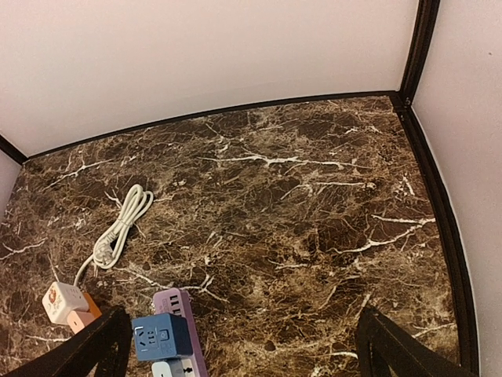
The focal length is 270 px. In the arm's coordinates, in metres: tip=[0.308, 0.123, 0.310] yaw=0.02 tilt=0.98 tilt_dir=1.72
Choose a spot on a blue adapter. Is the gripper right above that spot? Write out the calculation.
Blue adapter: pixel (161, 337)
Spot straight below the gripper: (286, 328)
Offset right in the image ≈ -0.149 m
Offset up in the image ≈ -0.016 m
Image right, in the arm's axes = (cos(yaw), sin(yaw)) = (cos(0.02), sin(0.02)) = (1.000, 0.020)
Image up, in the arm's axes = (-sin(yaw), cos(yaw)) = (-0.020, 1.000)
Move = offset right · image right + offset up · image up = -0.149 · (1.000, 0.020) + (-0.016) · (-0.020, 1.000) = (-0.149, -0.019) m
New position = tip + move = (0.308, 0.123) + (-0.149, -0.019) = (0.159, 0.104) m
Length of the move = √((-0.149)² + (-0.019)²) = 0.150 m
Lined up (within 0.02 m)? 0.150 ≥ 0.02, so no
